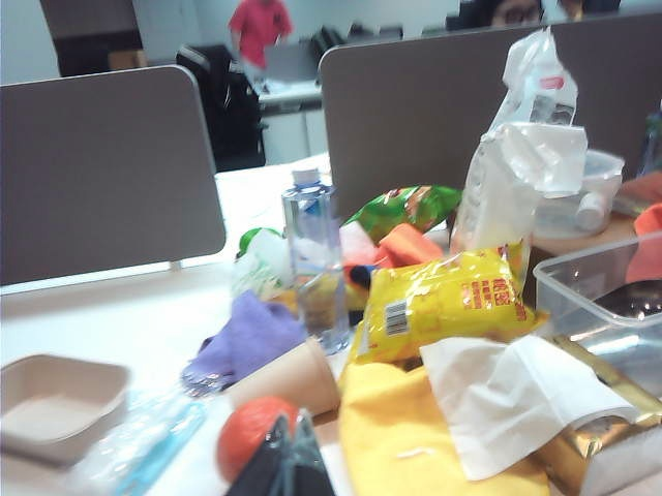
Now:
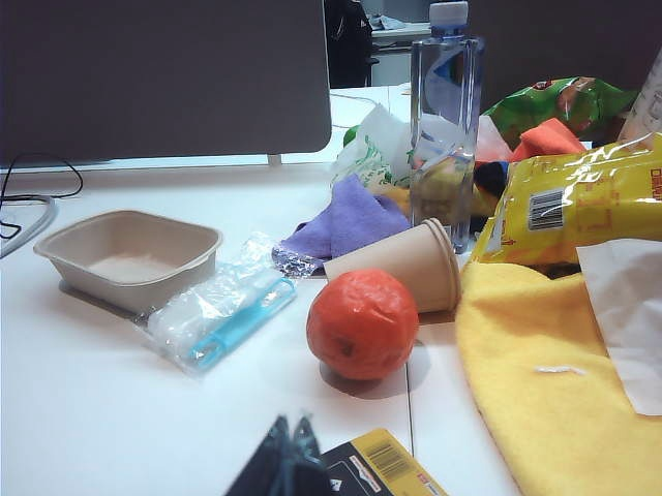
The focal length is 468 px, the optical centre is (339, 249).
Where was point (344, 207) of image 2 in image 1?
[242, 323]
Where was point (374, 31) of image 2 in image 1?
[261, 97]
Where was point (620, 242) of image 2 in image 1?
[447, 341]
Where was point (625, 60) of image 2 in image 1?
[456, 160]
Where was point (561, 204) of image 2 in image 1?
[405, 313]
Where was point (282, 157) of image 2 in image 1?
[183, 262]
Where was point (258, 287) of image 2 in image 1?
[170, 418]
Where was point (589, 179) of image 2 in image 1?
[422, 292]
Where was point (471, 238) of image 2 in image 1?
[351, 330]
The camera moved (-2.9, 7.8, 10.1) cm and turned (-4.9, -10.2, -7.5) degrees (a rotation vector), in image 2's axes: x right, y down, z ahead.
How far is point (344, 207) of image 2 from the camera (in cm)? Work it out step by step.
Same point in image 1: (242, 323)
Lens distortion: small
Without the rotation = (242, 323) rotated by (4.9, 10.2, 7.5) degrees = (321, 274)
Shift in y = 274 − 207 = 67 px
Pixels from centre = 274 − 249 = 25 px
Depth = (focal length × move down − pixels from centre × move ahead) / shift = (468 × 7.8 − 25 × 10.1) / 67 = (3650.4 − 252.5) / 67 = 3397.9 / 67 = 50.7 cm
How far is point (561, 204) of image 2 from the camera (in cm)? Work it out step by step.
Same point in image 1: (405, 313)
Lens distortion: small
Without the rotation = (405, 313) rotated by (4.9, 10.2, 7.5) degrees = (485, 288)
Shift in y = 288 − 204 = 84 px
Pixels from centre = 288 − 249 = 39 px
Depth = (focal length × move down − pixels from centre × move ahead) / shift = (468 × 7.8 − 39 × 10.1) / 84 = (3650.4 − 393.9) / 84 = 3256.5 / 84 = 38.8 cm
